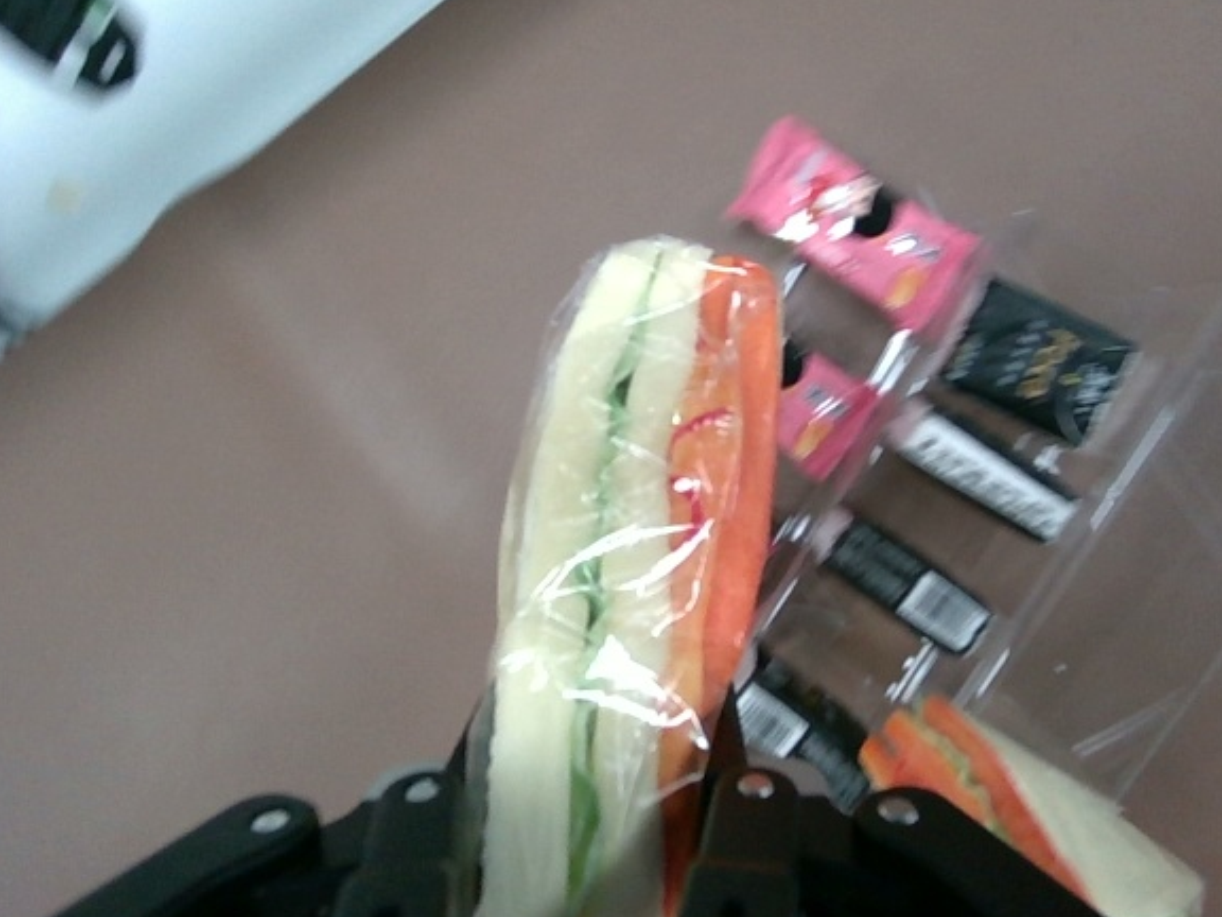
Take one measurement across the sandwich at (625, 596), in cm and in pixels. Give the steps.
True span ≈ 4.6 cm
Endpoints: (499, 581), (751, 612)
Span in the image = sqrt((751 - 499)^2 + (612 - 581)^2) = 254 px
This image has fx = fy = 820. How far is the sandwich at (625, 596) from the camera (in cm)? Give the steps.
Distance from the camera = focal length * true span / span in the image = 820 * 4.6 / 254 = 14.9 cm
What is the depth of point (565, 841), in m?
0.119
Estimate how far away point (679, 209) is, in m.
0.492
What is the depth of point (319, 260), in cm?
52.5
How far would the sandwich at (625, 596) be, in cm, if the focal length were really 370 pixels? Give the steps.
Distance from the camera = focal length * true span / span in the image = 370 * 4.6 / 254 = 6.7 cm
